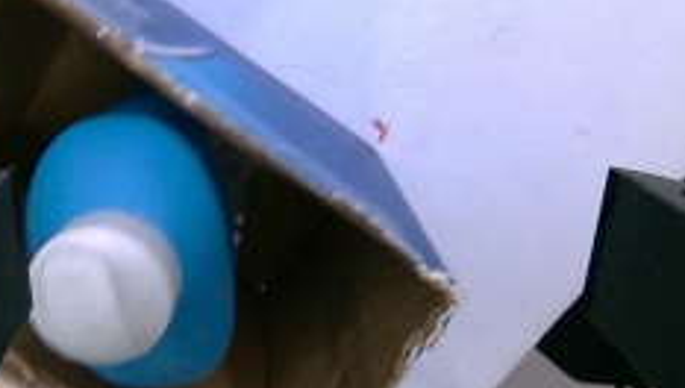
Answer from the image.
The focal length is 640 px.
The bottle at (142, 251) has a depth from the camera of 12.9 cm.
A string stretched from the point at (24, 80) to the bottle at (142, 251) would measure 17.2 cm.
Relative to the camera, the point at (86, 233) sits at a depth of 12.6 cm.
The picture puts the point at (10, 113) at a depth of 26.2 cm.
The 3D distance between the point at (86, 233) and the point at (677, 74) comes to 31.4 cm.
